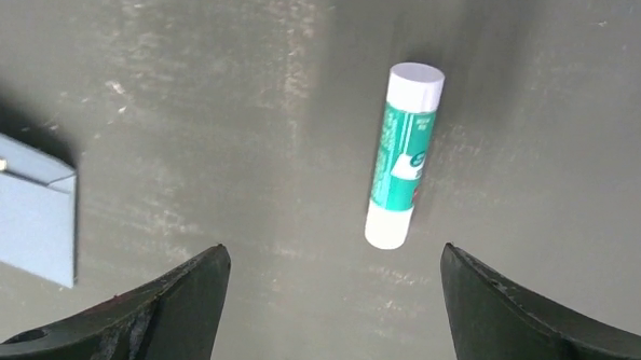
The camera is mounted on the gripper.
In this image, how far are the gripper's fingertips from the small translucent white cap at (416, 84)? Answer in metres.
0.07 m

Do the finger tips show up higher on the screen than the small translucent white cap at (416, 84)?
no

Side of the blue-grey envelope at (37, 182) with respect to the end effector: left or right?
left

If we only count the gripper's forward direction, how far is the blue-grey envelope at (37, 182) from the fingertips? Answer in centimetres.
8 cm

